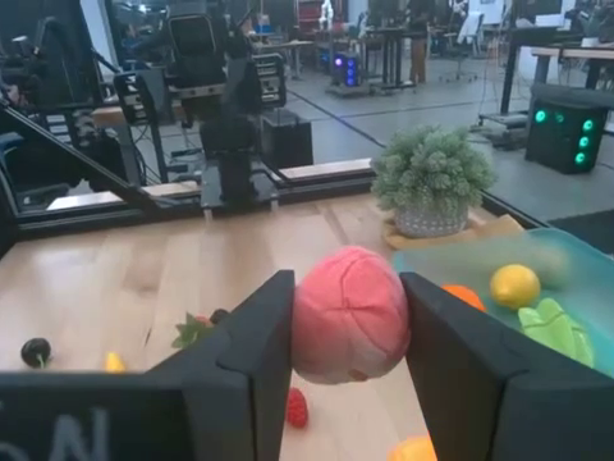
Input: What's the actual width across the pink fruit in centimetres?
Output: 2.6
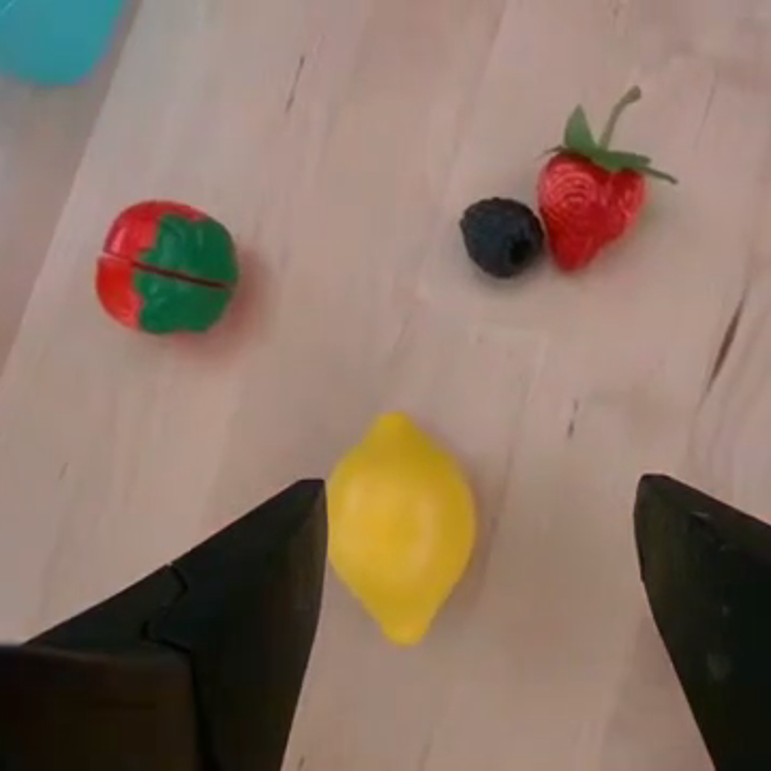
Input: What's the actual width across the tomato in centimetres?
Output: 4.1
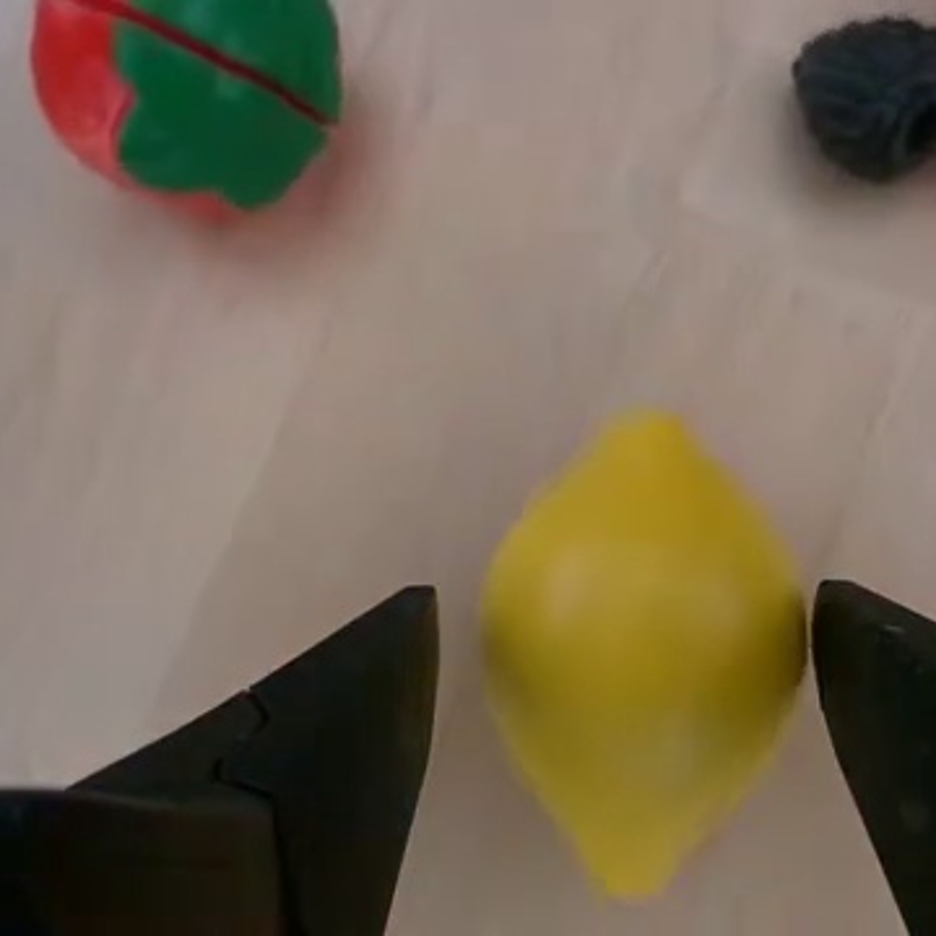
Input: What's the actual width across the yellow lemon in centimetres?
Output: 4.6
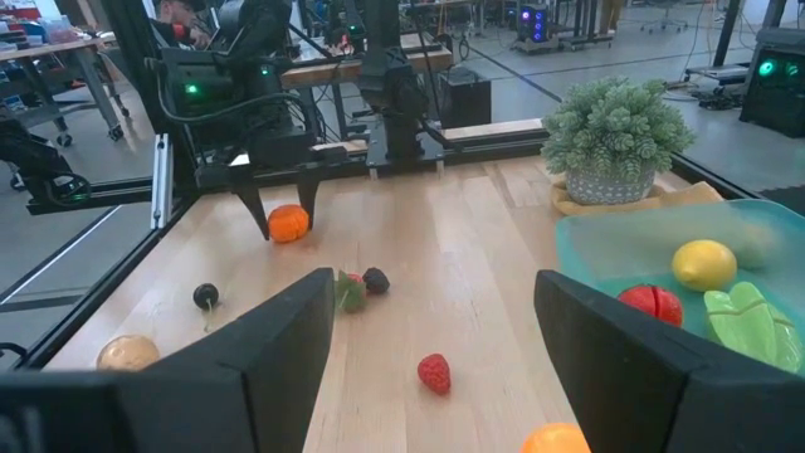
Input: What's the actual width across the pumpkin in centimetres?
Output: 4.9
